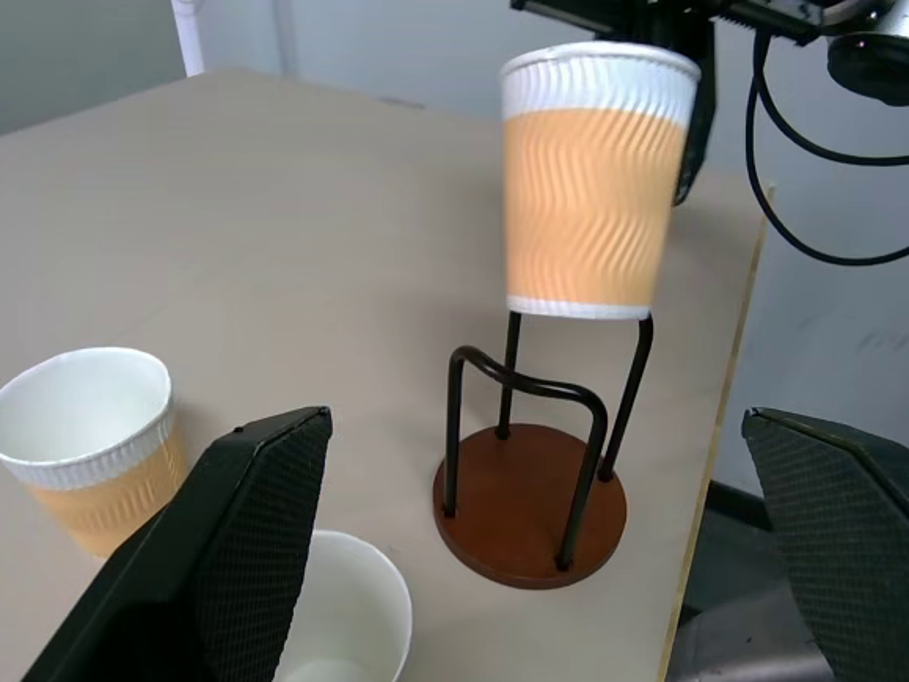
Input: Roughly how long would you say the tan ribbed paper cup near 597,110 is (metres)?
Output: 0.094
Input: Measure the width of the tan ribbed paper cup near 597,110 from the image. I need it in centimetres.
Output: 6.4
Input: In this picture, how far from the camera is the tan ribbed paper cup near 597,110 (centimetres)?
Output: 21.0
